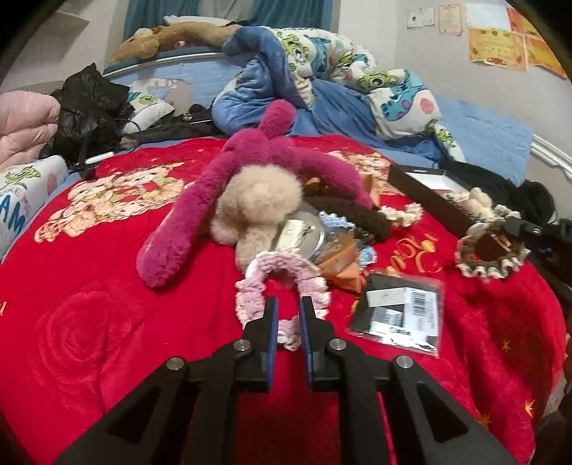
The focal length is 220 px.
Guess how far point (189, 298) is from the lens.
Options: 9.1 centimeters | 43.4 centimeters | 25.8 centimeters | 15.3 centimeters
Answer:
15.3 centimeters
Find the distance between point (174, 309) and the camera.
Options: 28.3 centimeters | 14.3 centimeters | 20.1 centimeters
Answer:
14.3 centimeters
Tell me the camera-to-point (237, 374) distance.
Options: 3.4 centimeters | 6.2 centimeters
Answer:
6.2 centimeters
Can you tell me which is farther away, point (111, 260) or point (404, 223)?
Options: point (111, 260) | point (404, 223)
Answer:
point (404, 223)
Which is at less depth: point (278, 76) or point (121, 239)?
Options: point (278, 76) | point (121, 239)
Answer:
point (121, 239)
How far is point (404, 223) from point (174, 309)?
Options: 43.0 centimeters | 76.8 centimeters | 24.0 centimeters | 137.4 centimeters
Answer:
24.0 centimeters
